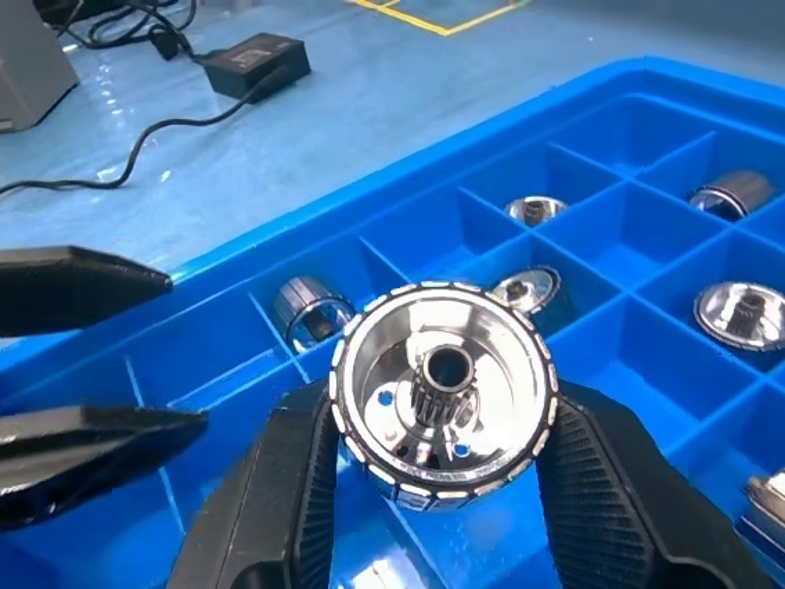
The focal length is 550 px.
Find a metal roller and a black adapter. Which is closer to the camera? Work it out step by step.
Metal roller: at (442, 395), depth ≈ 8.8 cm
Black adapter: at (255, 63), depth ≈ 46.3 cm
Depths: 8.8 < 46.3
Closer to the camera: metal roller
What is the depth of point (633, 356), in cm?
20.1
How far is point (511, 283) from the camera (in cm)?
21.8
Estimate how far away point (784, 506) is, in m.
0.14
